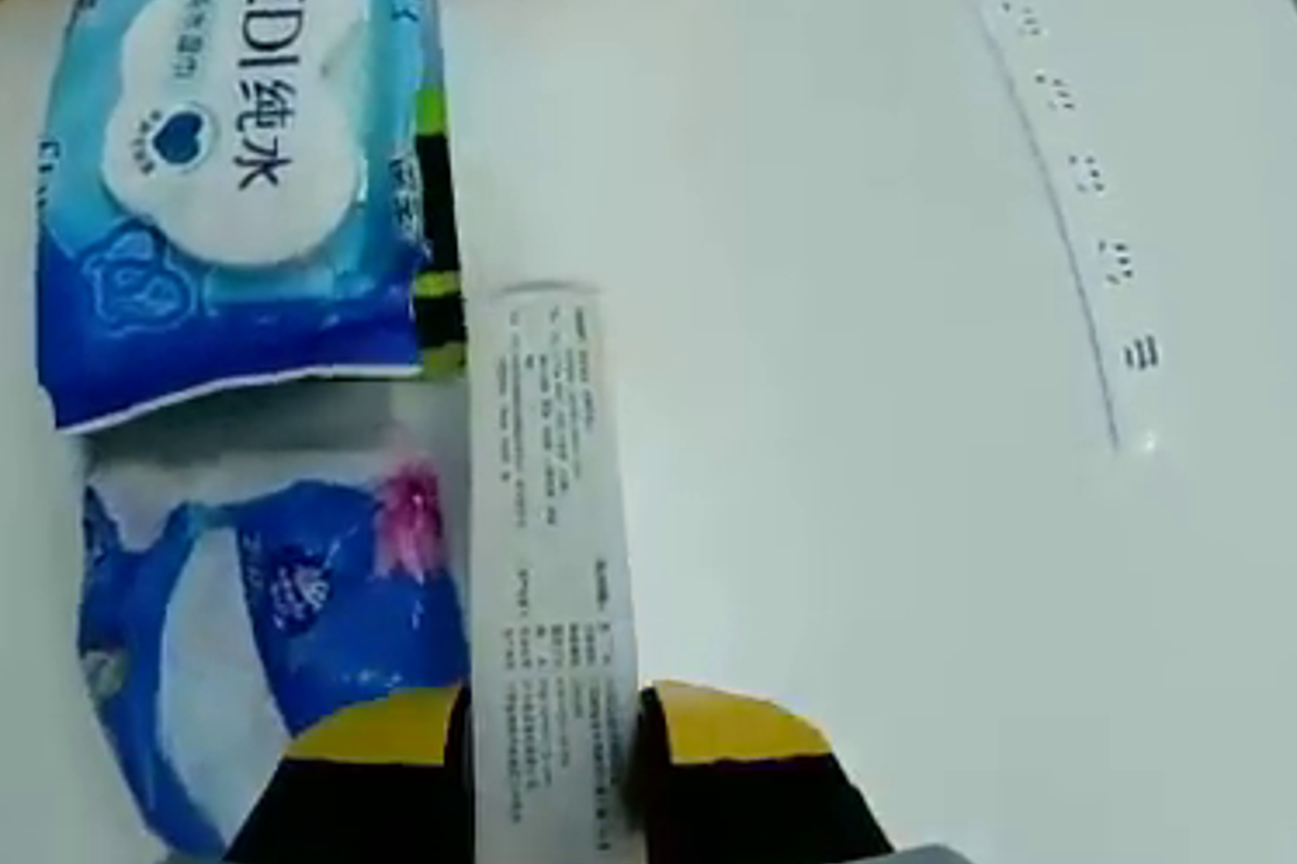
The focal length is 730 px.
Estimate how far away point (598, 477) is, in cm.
13.6
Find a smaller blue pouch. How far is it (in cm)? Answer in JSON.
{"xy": [279, 626], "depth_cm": 13.8}
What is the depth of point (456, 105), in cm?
22.5
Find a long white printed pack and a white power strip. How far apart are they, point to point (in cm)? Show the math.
Long white printed pack: at (556, 553), depth ≈ 12.6 cm
White power strip: at (1059, 175), depth ≈ 25.7 cm
Offset across the image ≈ 24.8 cm
Depth offset = 25.7 − 12.6 = 13.1 cm
Total distance = √(offset across the image² + depth offset²) = √(24.8² + 13.1²) = 28.0 cm
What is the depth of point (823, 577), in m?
0.21
